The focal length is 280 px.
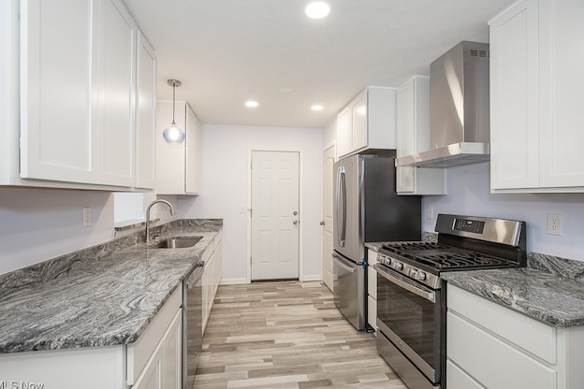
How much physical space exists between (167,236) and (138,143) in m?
1.64

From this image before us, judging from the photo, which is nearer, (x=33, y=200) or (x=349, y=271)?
(x=33, y=200)

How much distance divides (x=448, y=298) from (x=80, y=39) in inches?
87.9

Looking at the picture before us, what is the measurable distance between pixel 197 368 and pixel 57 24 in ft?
7.55

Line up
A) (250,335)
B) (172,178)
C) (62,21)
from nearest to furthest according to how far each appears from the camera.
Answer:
(62,21), (250,335), (172,178)

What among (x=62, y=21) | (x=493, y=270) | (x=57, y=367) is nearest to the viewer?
(x=57, y=367)

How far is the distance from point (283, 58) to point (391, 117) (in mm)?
1299

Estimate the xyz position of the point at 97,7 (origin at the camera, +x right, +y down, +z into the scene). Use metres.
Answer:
(-0.89, -0.86, 1.29)

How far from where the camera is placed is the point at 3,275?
1154mm

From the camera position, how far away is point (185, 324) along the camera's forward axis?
1.69m

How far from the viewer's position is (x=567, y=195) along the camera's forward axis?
1.59 meters

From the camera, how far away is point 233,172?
432cm

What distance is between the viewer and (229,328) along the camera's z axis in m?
2.82

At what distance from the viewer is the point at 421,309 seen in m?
1.77

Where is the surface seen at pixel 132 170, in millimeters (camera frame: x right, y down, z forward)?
(-965, -144, 1681)

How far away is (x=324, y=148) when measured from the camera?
439cm

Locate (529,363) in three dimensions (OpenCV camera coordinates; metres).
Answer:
(1.00, 0.71, 1.17)

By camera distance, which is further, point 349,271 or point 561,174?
point 349,271

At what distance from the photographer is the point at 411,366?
1.87m

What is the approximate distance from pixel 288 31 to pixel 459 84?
48.4 inches

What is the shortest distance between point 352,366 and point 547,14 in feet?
8.30

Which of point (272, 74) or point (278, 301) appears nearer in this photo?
point (272, 74)

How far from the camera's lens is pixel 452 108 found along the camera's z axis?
6.53 feet
